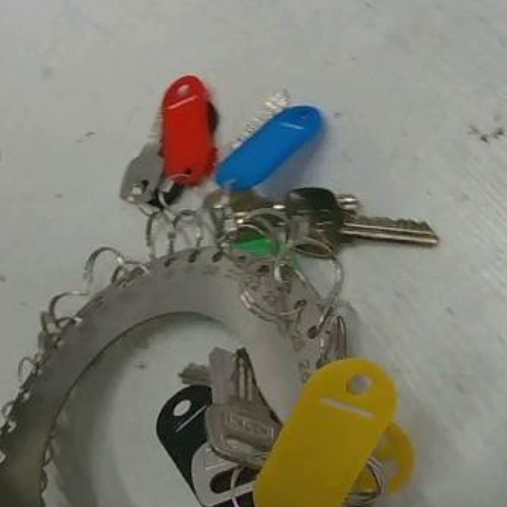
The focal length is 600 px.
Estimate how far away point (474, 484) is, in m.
0.16
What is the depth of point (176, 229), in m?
0.22
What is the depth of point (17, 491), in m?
0.21
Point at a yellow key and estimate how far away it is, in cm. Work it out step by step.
Pixel: (339, 419)
Edges: (284, 423), (365, 465)
Apparent span = √((365 - 284)² + (465 - 423)²) = 91 px
Real span ≈ 2.1 cm
Depth = focal length · real span / apparent span = 600 · 2.1 / 91 = 13.8 cm
